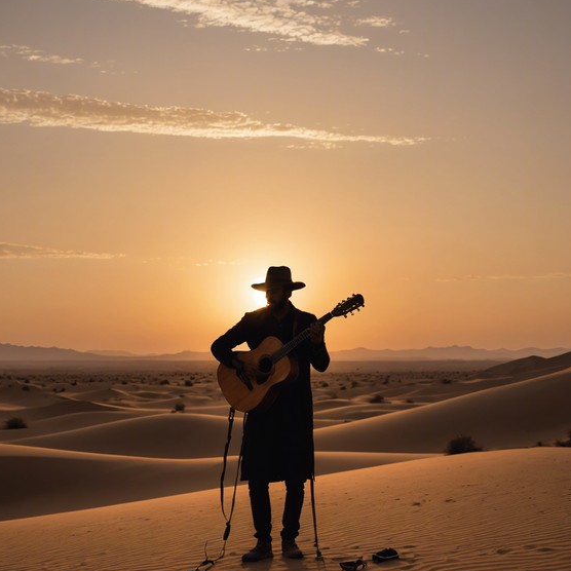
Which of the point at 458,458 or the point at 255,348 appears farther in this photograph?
the point at 458,458

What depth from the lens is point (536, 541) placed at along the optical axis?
7.44 metres

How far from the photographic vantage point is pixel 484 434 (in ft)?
82.9

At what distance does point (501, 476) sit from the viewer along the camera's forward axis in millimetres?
11743

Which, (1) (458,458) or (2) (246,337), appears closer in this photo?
(2) (246,337)

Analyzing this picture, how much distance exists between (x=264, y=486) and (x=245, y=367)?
1094 millimetres

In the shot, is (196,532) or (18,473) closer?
(196,532)

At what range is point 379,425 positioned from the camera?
28035mm

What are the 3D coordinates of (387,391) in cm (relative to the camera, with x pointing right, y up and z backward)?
(679, -709, -5294)

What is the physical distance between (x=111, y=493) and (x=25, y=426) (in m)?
14.6

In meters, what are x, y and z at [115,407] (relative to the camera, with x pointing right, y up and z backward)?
(-9.04, -6.48, -41.71)

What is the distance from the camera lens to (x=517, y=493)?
33.3 ft

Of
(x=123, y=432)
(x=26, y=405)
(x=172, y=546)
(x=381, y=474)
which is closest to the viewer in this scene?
(x=172, y=546)

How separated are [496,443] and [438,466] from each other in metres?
11.1

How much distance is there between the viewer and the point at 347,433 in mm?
27024

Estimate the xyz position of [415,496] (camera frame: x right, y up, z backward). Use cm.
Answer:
(172, -280, -1060)

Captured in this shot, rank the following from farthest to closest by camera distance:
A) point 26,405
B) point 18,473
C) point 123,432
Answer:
point 26,405 → point 123,432 → point 18,473

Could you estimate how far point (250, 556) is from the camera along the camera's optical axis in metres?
6.88

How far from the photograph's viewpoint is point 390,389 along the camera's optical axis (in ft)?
179

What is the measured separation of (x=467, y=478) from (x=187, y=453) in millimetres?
15976

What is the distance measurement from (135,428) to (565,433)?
14364 millimetres

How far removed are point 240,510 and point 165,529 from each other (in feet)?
3.85

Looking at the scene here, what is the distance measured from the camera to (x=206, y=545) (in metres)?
8.05
